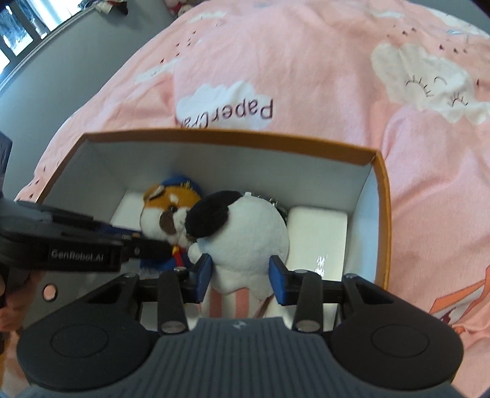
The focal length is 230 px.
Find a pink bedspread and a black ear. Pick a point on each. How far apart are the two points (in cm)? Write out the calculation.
Pink bedspread: at (393, 76), depth ~ 23.2 cm
Black ear: at (208, 214), depth ~ 13.9 cm
Offset across the image ~ 30.2 cm
Depth offset = 23.2 - 13.9 = 9.3 cm
Straight-line distance = sqrt(offset across the image**2 + depth offset**2) = sqrt(30.2**2 + 9.3**2) = 31.6 cm
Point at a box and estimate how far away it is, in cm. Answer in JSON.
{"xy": [103, 178], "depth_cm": 25.6}
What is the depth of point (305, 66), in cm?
22.8
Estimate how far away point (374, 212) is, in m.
0.130
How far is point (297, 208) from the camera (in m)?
0.211
